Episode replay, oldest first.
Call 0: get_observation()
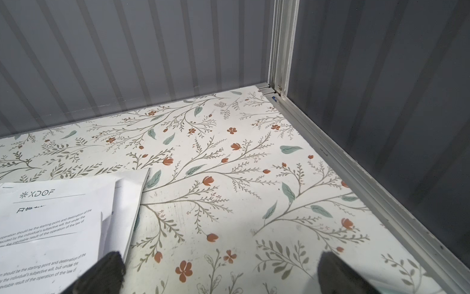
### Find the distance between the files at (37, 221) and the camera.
~22.9cm.

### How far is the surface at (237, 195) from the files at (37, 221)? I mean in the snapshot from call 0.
~24.6cm.

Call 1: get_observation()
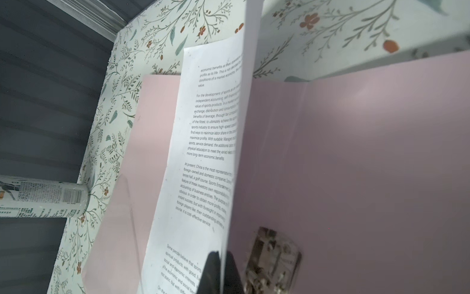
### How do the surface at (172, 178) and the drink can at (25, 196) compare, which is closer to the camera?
The surface at (172, 178).

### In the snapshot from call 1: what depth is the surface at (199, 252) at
~17.8cm.

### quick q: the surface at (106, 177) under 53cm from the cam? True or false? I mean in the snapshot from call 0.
True.

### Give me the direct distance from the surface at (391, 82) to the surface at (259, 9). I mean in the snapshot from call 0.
~28.2cm.

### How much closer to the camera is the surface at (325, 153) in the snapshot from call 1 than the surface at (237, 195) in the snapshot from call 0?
11.3cm.

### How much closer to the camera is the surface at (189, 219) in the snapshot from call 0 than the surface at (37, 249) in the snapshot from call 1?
16.4cm.

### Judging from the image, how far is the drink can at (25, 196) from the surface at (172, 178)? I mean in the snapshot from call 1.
~25.3cm.

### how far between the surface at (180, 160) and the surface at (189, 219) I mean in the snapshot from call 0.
~9.7cm.

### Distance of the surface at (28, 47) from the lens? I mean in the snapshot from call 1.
~38.1cm.

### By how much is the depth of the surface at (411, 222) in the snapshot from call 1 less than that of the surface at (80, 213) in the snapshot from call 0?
12.8cm.

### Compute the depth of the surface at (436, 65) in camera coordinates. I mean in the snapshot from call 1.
~11.7cm.

